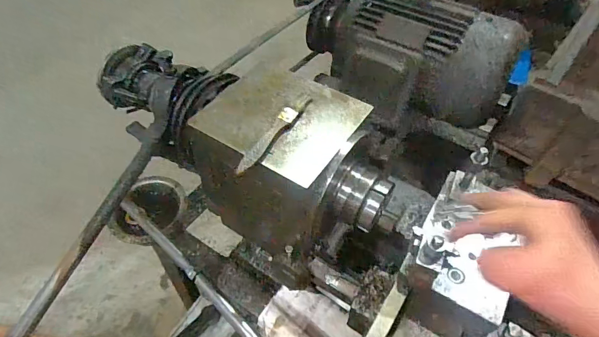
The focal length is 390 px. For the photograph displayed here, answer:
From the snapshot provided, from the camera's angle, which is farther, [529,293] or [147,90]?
[147,90]

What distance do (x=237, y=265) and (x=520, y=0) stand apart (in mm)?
1045

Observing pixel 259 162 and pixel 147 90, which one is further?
pixel 147 90

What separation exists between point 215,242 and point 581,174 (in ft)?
4.303

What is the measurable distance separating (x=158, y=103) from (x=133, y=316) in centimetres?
103.1

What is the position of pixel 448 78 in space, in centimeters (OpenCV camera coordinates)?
(24.9, -15.0, 65.0)

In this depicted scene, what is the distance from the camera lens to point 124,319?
51.13 inches

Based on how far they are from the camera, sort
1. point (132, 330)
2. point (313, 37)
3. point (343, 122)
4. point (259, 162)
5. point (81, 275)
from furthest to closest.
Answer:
point (81, 275)
point (132, 330)
point (313, 37)
point (343, 122)
point (259, 162)

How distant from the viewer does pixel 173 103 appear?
52.2 centimetres

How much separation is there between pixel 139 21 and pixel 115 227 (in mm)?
783

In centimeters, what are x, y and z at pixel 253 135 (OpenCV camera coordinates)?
(-5.3, -3.8, 44.0)

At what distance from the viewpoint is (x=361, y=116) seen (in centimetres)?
46.4

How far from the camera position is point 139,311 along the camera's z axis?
4.280 feet

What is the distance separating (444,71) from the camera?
647mm

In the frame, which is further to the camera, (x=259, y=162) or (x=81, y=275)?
(x=81, y=275)

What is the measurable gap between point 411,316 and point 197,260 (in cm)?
38.6

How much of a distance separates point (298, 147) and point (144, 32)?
0.939 m

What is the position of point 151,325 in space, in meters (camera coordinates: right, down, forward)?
(-0.505, 0.536, 1.311)

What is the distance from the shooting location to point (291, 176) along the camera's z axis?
0.409 metres

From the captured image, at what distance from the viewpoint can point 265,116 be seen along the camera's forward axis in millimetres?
460

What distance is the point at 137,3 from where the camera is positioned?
43.05 inches

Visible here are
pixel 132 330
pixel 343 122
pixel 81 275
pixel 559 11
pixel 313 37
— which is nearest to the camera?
pixel 343 122

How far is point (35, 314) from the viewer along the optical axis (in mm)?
405
